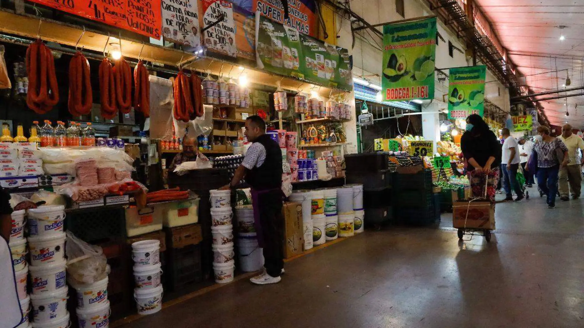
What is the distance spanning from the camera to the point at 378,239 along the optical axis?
5.86m

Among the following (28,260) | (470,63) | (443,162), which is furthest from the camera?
(470,63)

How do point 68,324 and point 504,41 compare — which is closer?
point 68,324

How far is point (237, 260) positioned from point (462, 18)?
14914 millimetres

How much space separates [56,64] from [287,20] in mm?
4840

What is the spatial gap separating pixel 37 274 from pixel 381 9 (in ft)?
36.4

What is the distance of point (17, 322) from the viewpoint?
1.70 meters

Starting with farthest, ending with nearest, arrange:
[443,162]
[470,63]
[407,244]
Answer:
1. [470,63]
2. [443,162]
3. [407,244]

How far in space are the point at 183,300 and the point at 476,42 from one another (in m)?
19.1

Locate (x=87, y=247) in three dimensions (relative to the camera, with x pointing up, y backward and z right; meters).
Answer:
(-0.74, -3.09, -1.80)

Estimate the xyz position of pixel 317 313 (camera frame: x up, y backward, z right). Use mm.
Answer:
(-1340, -3129, 227)

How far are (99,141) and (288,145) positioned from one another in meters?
2.88

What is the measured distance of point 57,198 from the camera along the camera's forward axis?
3230 mm

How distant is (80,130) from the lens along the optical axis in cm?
540

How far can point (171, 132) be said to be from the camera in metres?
5.64

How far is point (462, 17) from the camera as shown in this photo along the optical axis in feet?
48.3

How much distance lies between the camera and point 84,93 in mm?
3926

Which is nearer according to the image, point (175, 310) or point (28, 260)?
point (28, 260)

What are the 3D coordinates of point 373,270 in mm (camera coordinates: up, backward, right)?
(-1289, -4223, 985)

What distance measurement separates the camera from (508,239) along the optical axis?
5340 millimetres

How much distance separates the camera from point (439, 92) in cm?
1559

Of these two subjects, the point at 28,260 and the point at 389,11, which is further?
the point at 389,11

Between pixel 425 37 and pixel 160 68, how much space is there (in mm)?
5714
